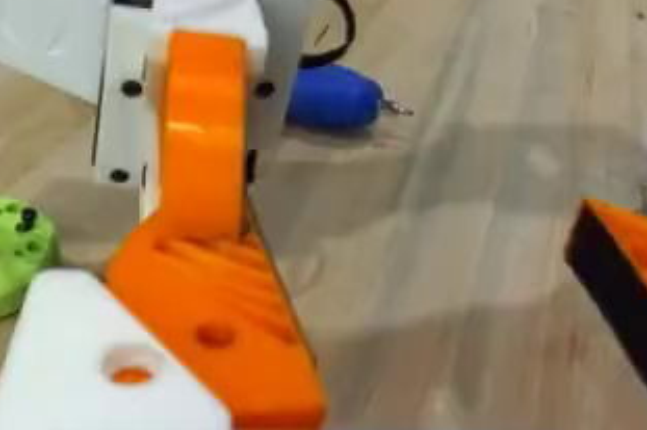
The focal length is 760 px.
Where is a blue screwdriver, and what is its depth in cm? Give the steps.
Position in the image: (340, 102)
Edges: (349, 69), (349, 129)
Span in pixels = 129 - 69 = 60 px
True span ≈ 4.2 cm
Distance from the camera = focal length · true span / span in pixels = 760 · 4.2 / 60 = 53.2 cm
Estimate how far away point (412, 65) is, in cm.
64.7
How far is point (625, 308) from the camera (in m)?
0.190
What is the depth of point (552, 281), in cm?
42.2
